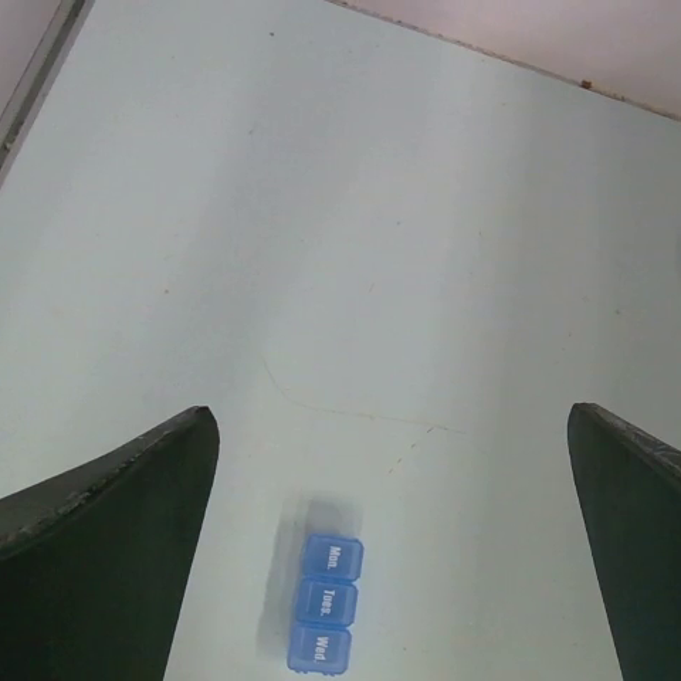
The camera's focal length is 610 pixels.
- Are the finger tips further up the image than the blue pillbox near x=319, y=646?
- Yes.
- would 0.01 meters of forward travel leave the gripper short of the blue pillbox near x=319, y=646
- Yes
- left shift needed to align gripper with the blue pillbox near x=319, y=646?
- Yes
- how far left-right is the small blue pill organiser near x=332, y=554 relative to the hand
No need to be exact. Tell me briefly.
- 0.04 meters left or so.
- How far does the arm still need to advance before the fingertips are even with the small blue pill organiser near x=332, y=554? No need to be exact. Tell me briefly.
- Estimated 0.08 meters.
